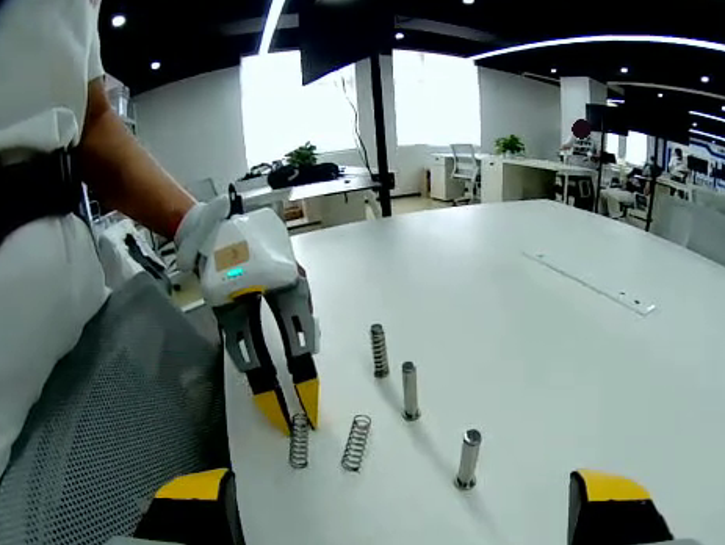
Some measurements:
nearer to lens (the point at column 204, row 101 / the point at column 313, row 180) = The point at column 313, row 180.
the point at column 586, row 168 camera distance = 3.3 m.
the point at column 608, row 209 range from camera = 3.3 m.
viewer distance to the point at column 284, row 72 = 4.0 m.
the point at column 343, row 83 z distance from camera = 4.2 m.
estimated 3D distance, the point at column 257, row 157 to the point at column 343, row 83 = 1.6 m.
